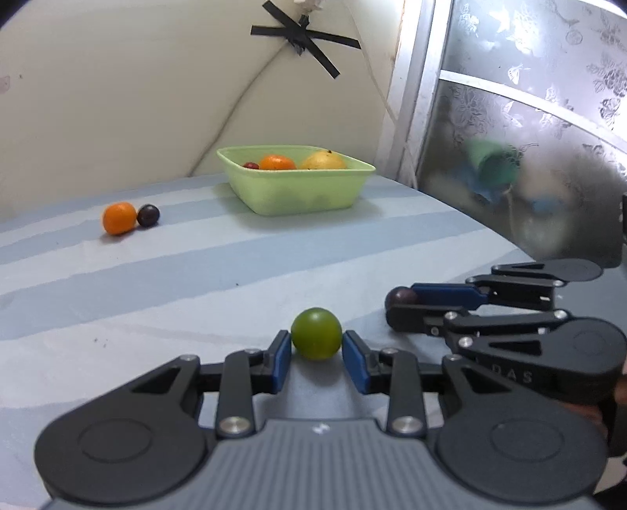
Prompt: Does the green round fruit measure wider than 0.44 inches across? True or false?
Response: true

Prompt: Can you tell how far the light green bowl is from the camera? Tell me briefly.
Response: Roughly 11.5 inches from the viewpoint.

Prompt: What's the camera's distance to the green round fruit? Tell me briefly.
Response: About 5.6 inches from the camera.

